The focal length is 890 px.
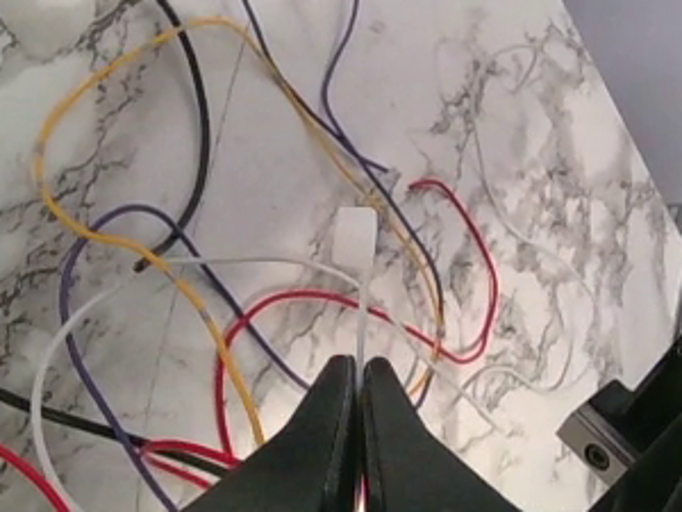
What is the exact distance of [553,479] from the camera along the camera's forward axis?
38.1 cm

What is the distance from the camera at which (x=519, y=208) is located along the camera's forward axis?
1.436ft

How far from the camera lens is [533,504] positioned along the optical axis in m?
0.362

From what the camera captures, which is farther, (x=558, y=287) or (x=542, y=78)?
(x=542, y=78)

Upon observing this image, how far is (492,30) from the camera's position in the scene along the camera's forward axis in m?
0.482

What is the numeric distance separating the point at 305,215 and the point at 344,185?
0.098ft

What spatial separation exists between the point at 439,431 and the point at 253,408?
96 mm

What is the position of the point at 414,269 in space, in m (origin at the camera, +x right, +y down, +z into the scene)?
(0.029, 0.005, 0.345)

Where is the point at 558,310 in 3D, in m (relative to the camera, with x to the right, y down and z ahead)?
(0.108, 0.027, 0.437)

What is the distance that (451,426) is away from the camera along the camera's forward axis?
1.087 feet

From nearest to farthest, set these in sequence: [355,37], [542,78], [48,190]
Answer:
[48,190]
[355,37]
[542,78]

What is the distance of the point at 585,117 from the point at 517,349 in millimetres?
223

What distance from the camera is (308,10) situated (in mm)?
343

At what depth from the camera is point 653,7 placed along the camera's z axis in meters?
0.648

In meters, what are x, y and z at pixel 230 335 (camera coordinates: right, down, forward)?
(-0.032, 0.023, 0.258)

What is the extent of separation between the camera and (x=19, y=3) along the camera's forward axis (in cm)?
23.5

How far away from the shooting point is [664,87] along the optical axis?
2.214 feet

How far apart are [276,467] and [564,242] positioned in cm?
39.7

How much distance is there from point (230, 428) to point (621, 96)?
1.763 feet

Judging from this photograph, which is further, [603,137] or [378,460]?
[603,137]

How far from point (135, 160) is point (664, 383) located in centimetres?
15.3

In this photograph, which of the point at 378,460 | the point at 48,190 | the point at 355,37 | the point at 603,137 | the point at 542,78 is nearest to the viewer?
the point at 378,460

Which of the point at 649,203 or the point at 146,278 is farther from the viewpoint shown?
the point at 649,203
